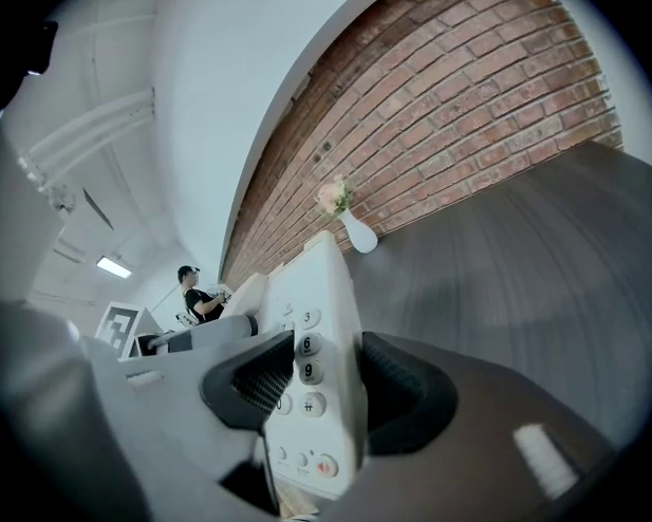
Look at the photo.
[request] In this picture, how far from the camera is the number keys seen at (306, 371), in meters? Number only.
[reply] 0.091
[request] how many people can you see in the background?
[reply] just one
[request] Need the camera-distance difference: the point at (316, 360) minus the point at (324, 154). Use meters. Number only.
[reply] -0.468
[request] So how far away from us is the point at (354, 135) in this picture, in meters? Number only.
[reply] 0.462
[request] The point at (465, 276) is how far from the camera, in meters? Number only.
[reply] 0.254
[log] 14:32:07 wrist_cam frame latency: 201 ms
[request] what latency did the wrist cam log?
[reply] 201 ms
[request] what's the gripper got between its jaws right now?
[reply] it's holding a white phone with a number keypad.
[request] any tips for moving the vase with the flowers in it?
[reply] grip it gently around its body and keep it upright so the flowers don't fall out.
